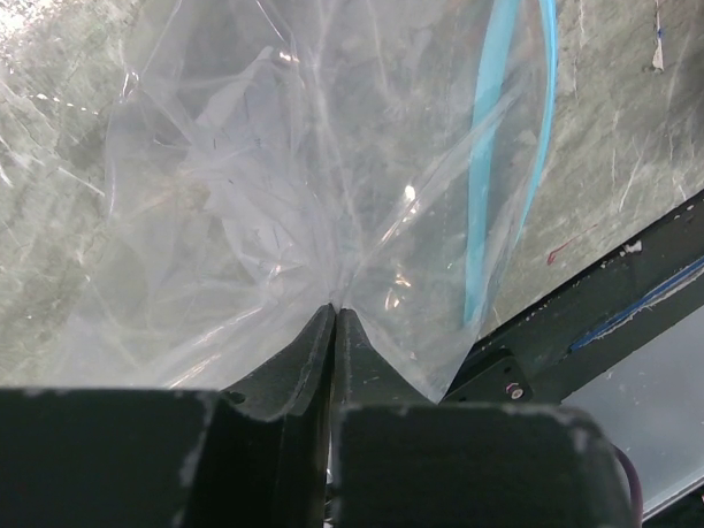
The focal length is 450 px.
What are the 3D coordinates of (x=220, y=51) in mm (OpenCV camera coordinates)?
(-52, -84, 176)

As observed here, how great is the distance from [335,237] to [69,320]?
0.14 m

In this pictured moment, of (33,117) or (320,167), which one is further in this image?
(320,167)

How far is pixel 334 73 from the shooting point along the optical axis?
193mm

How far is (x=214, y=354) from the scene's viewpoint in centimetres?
25.1

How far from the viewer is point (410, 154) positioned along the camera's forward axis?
224mm

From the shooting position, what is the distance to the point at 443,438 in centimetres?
3.2

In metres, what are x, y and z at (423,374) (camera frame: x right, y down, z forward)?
(0.051, 0.078, 0.316)

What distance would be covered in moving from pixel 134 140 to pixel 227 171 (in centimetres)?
3.9

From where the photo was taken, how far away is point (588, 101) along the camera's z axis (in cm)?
24.1

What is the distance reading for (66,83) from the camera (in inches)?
6.60

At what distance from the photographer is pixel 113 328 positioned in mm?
227

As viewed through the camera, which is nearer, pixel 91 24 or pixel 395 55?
pixel 91 24

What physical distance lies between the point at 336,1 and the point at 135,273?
0.494 feet

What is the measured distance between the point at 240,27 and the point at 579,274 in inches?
10.51

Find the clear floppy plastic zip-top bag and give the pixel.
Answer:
[278,181]

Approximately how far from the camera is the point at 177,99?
7.10 inches

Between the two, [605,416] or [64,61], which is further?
[605,416]
